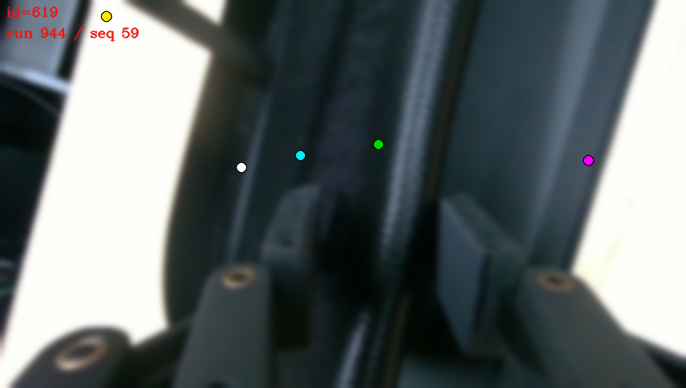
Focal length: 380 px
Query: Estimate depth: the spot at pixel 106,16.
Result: 29.5cm.
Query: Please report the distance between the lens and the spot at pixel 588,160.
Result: 11.8cm.
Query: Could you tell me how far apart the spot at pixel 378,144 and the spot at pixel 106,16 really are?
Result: 29.8cm.
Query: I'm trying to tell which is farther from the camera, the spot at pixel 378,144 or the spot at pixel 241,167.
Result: The spot at pixel 241,167.
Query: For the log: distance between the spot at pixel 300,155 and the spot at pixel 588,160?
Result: 10.0cm.
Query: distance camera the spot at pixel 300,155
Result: 15.4cm.
